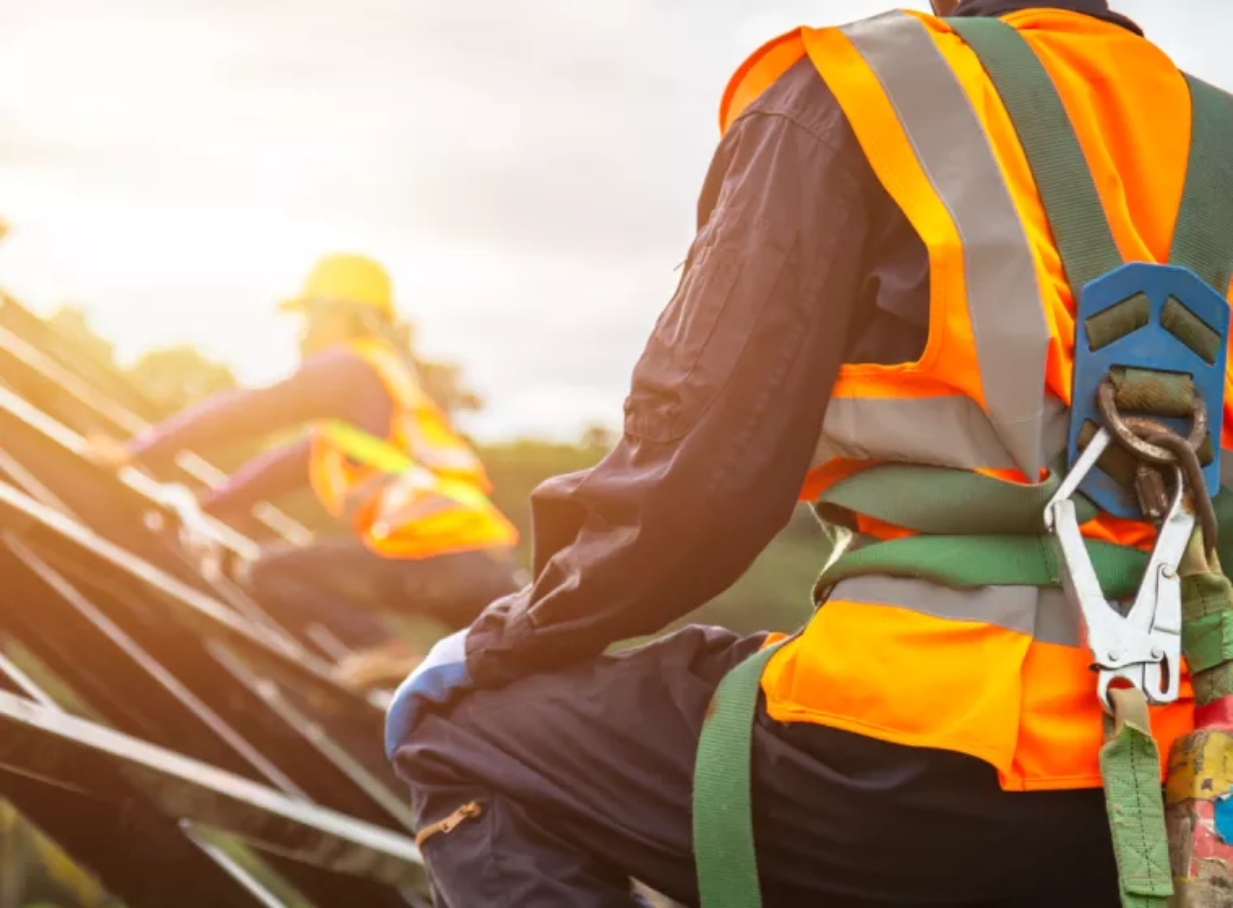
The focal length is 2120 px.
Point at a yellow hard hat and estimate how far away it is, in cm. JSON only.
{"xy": [346, 284], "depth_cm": 429.4}
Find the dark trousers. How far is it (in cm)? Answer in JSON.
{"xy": [375, 586], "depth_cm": 414.2}
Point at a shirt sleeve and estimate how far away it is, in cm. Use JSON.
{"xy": [701, 407], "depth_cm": 188.5}
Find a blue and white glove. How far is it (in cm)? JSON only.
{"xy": [427, 688], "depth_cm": 200.6}
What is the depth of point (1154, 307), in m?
1.845
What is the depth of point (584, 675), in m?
1.978
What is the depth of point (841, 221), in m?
1.886
